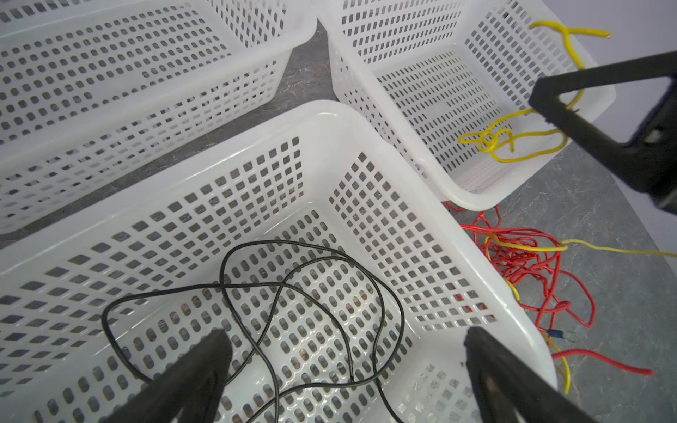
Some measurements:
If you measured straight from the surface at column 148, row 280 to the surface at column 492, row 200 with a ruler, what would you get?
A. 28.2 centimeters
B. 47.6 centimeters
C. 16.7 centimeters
A.
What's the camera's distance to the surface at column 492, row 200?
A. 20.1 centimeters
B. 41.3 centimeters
A.
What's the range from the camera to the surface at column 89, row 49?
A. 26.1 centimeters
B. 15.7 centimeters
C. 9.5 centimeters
A.
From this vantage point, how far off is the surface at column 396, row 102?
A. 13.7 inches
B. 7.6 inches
A.
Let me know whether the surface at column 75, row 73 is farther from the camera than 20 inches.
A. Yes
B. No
B.
